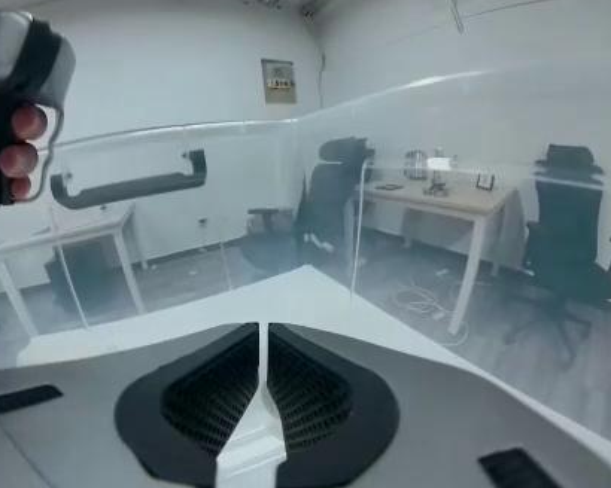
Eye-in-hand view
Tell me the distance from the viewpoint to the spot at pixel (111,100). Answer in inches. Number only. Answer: 51.3
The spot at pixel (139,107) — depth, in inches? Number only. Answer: 58.2
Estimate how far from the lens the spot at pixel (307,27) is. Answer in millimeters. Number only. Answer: 2102
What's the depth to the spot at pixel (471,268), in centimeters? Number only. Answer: 17.7
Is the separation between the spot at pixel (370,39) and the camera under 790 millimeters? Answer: nope
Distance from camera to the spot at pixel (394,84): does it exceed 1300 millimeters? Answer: yep
